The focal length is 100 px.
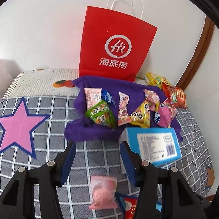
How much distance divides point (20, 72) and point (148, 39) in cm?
54.4

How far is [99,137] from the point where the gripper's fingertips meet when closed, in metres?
0.10

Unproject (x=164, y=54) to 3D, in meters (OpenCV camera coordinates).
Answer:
(0.308, -0.303, 0.445)

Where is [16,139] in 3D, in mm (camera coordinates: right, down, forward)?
(-218, 68, 162)

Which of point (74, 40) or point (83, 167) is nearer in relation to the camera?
point (83, 167)

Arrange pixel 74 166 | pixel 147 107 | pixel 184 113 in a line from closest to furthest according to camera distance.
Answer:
pixel 74 166
pixel 147 107
pixel 184 113

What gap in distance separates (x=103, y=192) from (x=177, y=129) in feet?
0.95

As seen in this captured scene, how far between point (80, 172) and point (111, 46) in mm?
342

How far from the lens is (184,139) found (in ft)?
1.02

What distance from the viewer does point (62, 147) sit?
0.637 feet

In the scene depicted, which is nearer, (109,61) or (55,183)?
(55,183)

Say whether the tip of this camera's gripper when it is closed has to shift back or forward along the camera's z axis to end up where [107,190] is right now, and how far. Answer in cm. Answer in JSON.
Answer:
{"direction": "forward", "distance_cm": 1.9}

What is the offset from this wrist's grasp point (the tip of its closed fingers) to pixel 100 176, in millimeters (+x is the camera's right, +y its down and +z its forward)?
(0, 88, 44)

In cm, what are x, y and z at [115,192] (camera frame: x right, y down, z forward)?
(1.8, 16.9, 16.1)

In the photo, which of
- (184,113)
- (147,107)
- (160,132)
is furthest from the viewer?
(184,113)

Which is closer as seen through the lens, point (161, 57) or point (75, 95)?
point (75, 95)

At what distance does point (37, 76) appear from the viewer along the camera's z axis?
32.2cm

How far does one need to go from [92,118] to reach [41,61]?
350mm

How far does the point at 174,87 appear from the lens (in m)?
0.42

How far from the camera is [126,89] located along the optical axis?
373 mm

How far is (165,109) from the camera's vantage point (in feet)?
0.93

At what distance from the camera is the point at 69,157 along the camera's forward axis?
0.08 m

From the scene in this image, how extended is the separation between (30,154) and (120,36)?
385 millimetres

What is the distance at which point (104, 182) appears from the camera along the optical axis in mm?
158

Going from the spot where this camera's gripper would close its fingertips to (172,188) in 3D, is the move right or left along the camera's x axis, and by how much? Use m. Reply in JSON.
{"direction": "right", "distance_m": 0.060}

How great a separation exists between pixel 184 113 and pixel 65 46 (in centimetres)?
62.8

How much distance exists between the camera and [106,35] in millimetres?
245
